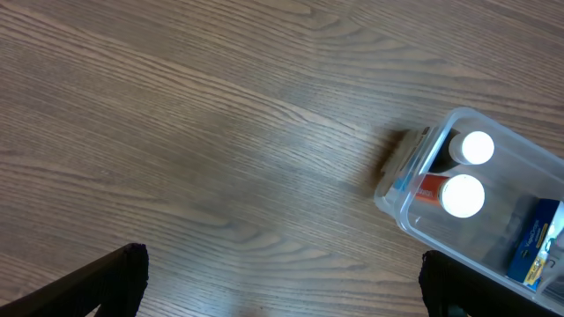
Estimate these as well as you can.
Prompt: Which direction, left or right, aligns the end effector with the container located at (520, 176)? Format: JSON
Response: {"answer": "right"}

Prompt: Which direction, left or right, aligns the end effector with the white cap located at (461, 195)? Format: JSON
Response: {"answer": "right"}

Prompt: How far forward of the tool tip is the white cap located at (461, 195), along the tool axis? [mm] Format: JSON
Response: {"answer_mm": 118}

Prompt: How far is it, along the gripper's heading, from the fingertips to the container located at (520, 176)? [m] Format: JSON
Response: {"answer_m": 0.257}

